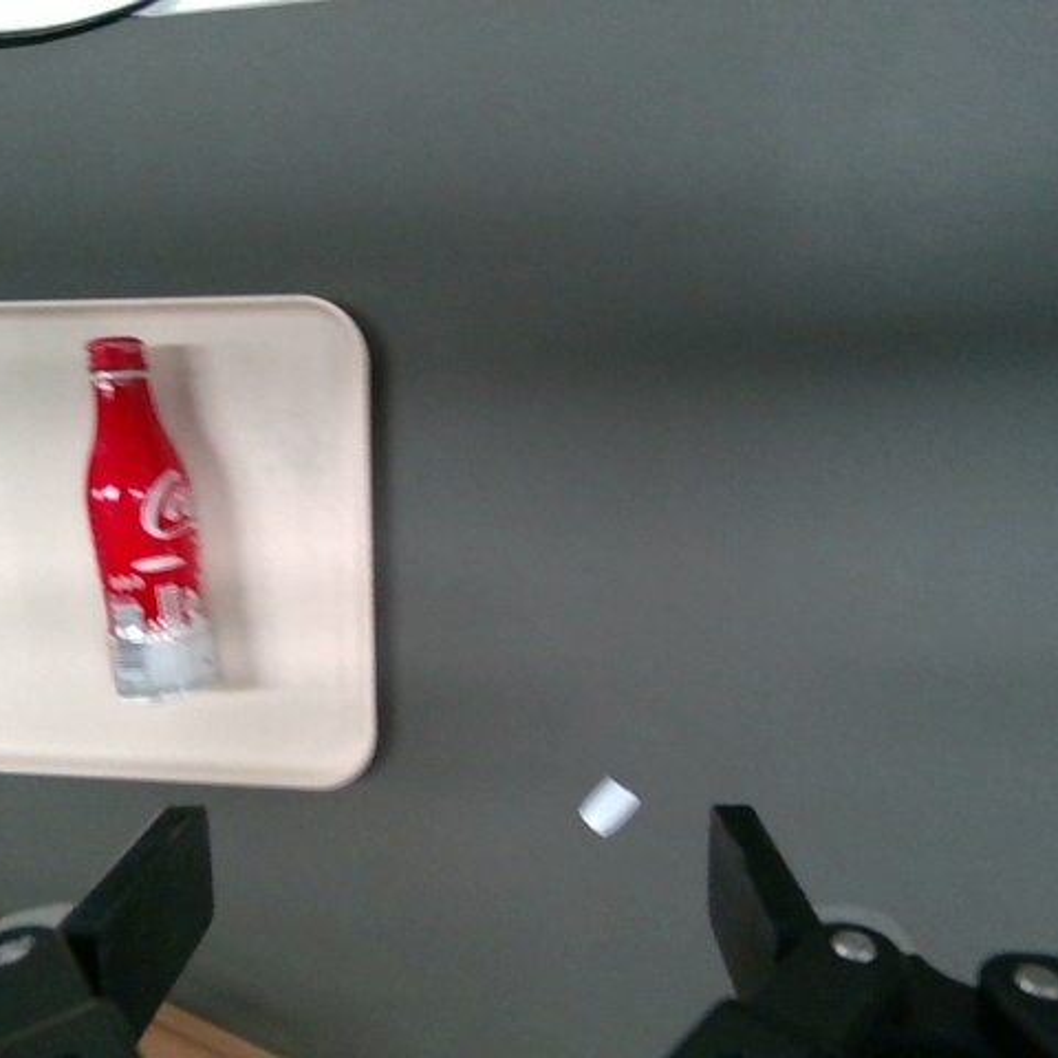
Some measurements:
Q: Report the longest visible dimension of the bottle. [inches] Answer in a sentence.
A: The object referred to as the bottle is roughly 7.6 inches long.
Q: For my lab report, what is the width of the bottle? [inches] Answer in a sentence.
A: The width of the bottle is 2.0 inches.
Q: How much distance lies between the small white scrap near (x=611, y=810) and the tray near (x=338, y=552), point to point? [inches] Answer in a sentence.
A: Going straight from the small white scrap to the tray covers 8.2 inches.
